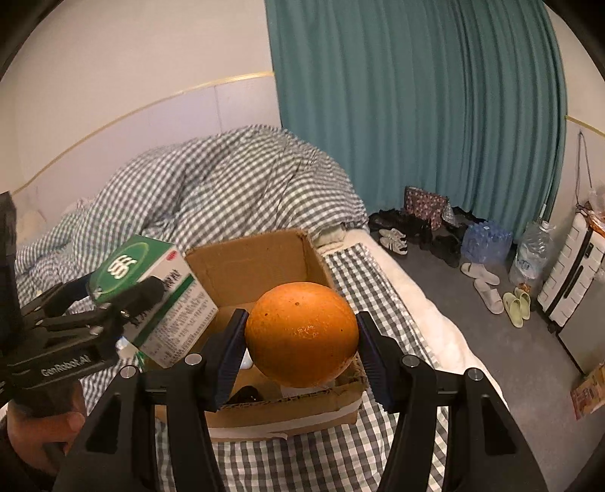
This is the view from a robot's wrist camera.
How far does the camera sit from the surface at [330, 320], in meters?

0.10 m

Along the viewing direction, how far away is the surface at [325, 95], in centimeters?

116 cm

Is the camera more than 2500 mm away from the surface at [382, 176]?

no

